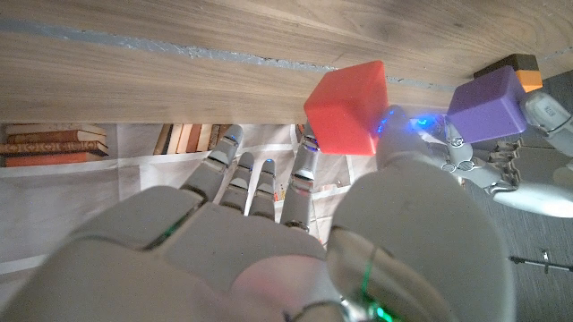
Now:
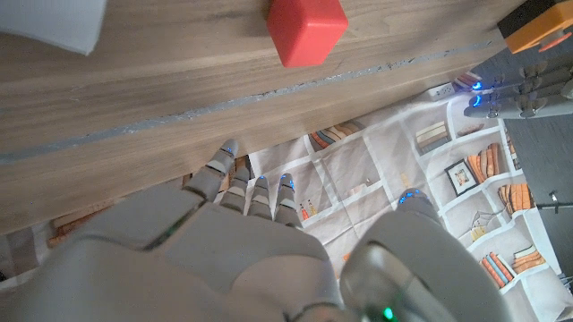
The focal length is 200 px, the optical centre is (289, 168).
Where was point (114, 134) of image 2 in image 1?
[109, 42]
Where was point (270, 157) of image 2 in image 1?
[254, 135]
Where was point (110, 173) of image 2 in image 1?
[89, 89]
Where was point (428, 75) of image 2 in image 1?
[411, 103]
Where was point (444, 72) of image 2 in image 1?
[425, 105]
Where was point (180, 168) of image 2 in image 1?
[161, 113]
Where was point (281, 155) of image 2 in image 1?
[265, 135]
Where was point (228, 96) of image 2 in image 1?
[233, 46]
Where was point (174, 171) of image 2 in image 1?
[154, 114]
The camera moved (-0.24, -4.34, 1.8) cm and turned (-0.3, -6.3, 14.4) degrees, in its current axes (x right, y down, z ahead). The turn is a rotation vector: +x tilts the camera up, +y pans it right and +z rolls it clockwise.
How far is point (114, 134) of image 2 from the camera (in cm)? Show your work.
Same point in image 1: (109, 42)
Lens distortion: small, but non-square pixels can throw off triangulation
Depth ~ 21.9 cm
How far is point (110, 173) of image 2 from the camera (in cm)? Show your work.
Same point in image 1: (89, 89)
Lens distortion: small, but non-square pixels can throw off triangulation
Depth ~ 30.1 cm
